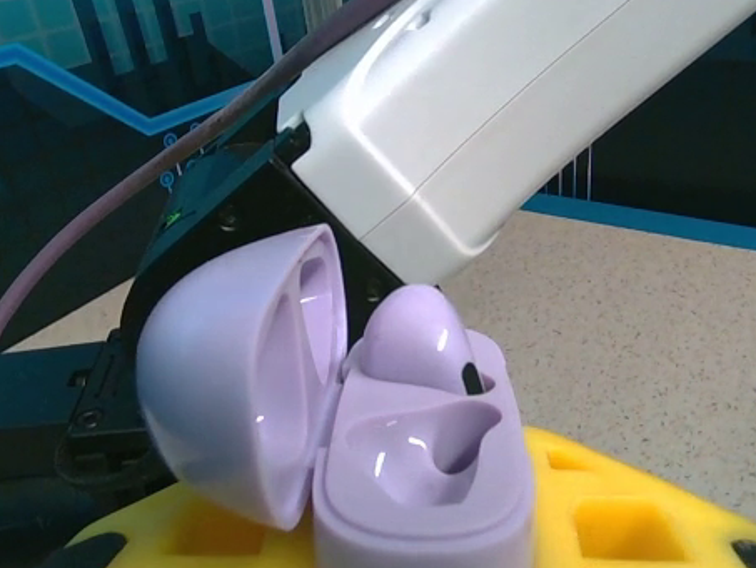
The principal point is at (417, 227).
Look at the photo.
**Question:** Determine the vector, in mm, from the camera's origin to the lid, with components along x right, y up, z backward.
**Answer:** (-15, -11, -55)

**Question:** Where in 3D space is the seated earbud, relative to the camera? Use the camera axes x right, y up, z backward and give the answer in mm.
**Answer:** (0, -13, -75)

